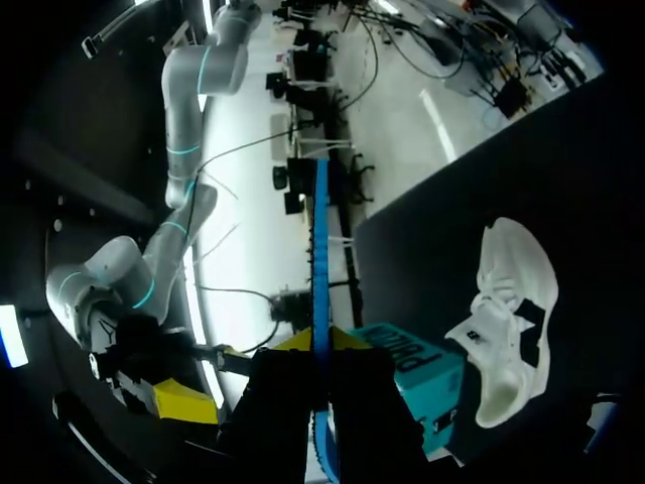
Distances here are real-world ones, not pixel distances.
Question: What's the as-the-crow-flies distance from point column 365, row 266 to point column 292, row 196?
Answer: 2.3 metres

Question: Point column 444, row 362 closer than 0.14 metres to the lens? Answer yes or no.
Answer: No

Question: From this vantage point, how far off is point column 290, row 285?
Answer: 3.0 metres

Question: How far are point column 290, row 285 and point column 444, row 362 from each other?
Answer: 2.8 metres

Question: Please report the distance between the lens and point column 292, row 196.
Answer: 2.9 metres

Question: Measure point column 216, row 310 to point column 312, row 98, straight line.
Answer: 3.4 metres

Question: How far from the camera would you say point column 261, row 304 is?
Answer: 3.0 metres

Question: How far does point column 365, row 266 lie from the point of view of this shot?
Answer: 0.9 metres

